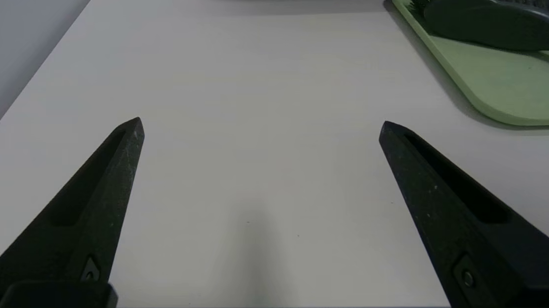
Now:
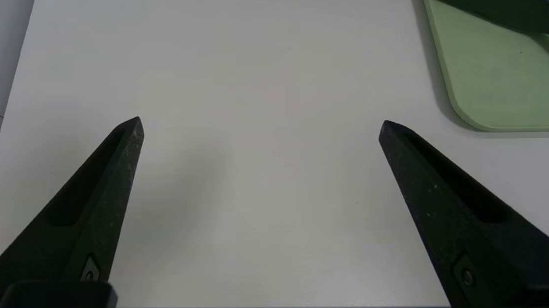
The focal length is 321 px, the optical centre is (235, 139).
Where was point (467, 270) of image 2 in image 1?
on the gripper
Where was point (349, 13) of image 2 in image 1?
[349, 46]
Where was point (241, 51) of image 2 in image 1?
[247, 72]
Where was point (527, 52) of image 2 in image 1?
[535, 67]
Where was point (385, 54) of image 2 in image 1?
[391, 72]
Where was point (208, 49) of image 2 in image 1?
[215, 71]
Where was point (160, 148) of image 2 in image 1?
[157, 148]
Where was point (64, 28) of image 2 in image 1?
[79, 60]
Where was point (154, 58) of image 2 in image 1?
[160, 78]
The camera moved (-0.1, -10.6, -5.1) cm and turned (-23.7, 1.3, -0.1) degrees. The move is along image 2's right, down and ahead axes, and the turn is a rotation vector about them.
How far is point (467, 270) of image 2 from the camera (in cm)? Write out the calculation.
In image 1: it moves with the camera, so can't triangulate
Estimated depth ≈ 7.7 cm
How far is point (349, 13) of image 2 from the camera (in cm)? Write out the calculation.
In image 1: (349, 46)
Lens distortion: small
Corrected for the turn = (349, 46) rotated by (23.7, -1.3, 0.1) degrees = (368, -127)
Shift in y = -127 − 13 = -140 px
Pixels from centre = -127 − 139 = -266 px
Depth = (focal length × move down − pixels from centre × move ahead) / shift = (321 × (-10.6) − (-266) × (-5.1)) / (-140) = (-3402.6 − 1356.6) / (-140) = -4759.2 / (-140) = 34.0 cm
